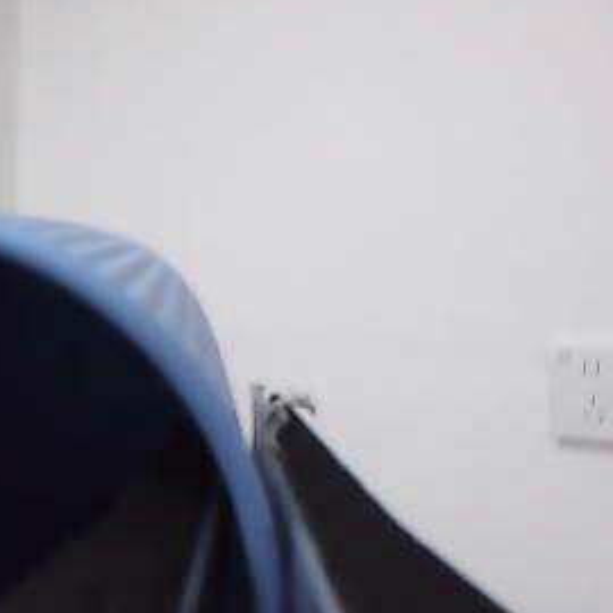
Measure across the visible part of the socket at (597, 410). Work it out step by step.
True size ≈ 9.7 cm
Edges: (594, 344), (599, 448)
Size in the image = sqrt((599 - 594)^2 + (448 - 344)^2) = 104 px
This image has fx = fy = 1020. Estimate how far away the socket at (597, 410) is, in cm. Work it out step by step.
Depth = focal length * true size / size in the image = 1020 * 9.7 / 104 = 95.1 cm
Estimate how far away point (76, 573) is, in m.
0.087
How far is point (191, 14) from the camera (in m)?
1.192
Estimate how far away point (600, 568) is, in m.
0.950
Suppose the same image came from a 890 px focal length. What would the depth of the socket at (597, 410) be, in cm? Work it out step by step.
Depth = focal length * true size / size in the image = 890 * 9.7 / 104 = 83.0 cm
